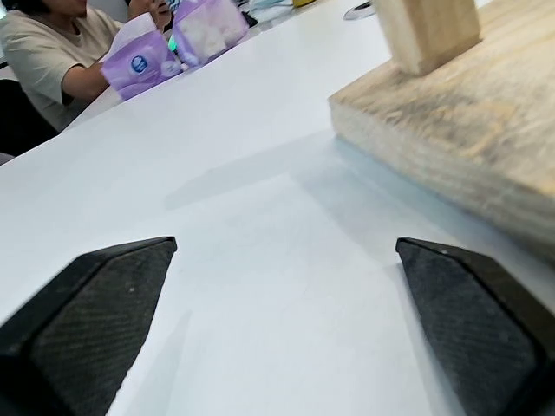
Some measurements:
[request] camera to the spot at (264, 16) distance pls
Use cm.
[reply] 50.7 cm.
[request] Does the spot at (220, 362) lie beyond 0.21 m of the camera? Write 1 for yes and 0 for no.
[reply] 0
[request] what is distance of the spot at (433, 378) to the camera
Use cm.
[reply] 7.6 cm.
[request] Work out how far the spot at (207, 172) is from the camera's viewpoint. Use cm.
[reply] 20.0 cm.
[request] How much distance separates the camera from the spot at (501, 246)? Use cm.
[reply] 9.0 cm.
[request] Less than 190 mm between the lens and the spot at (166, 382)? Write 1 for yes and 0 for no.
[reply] 1
